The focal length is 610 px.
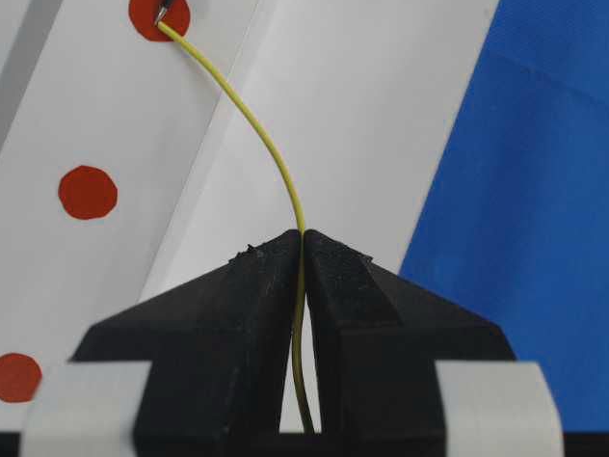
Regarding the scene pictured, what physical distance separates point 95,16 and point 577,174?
193 millimetres

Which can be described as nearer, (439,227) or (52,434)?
(52,434)

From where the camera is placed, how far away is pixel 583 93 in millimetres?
252

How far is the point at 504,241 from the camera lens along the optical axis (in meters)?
0.25

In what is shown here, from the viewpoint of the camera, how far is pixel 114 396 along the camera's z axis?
0.214 ft

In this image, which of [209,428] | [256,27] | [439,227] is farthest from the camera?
[439,227]

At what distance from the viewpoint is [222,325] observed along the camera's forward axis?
0.08 metres

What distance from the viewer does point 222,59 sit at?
18.9 cm

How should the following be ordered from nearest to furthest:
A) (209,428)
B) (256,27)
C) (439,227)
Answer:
(209,428) < (256,27) < (439,227)

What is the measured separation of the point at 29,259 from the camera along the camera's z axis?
0.18 m

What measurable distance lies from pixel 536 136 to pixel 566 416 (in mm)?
116

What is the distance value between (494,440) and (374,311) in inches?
1.19

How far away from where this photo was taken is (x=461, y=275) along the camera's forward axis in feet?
0.80

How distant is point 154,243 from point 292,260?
0.06 metres

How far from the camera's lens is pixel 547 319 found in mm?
253

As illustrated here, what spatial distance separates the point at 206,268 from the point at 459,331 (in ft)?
0.50

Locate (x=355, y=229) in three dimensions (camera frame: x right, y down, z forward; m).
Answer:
(0.019, 0.001, 0.231)

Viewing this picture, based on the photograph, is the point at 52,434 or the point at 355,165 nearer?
the point at 52,434

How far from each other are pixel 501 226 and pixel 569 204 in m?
0.03

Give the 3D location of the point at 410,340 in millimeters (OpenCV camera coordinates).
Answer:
(13, 14, 75)

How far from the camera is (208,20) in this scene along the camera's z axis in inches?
7.34

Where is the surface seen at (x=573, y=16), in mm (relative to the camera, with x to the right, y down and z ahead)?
(110, -86, 249)
